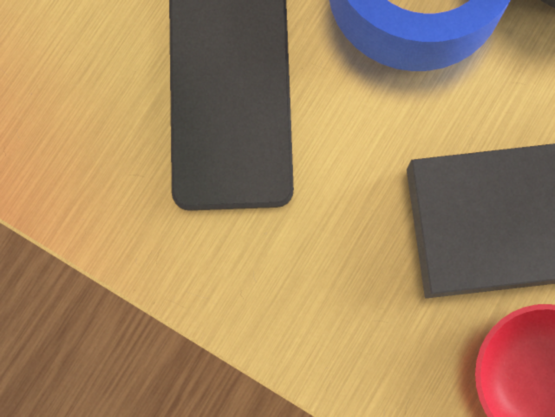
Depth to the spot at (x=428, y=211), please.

527 millimeters

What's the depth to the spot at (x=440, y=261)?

521 millimeters

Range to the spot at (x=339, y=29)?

575 millimeters

